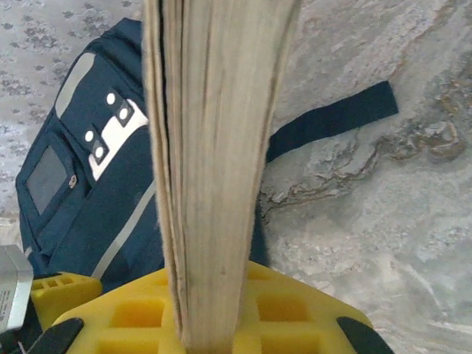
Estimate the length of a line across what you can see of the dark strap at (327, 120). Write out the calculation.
True span ≈ 2.4 cm
Opposite edges: (322, 107), (333, 135)
Apparent span = √((333 - 322)² + (135 - 107)²) = 30 px
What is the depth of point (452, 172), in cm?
19.9
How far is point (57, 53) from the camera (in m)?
0.56
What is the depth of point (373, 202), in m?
0.23
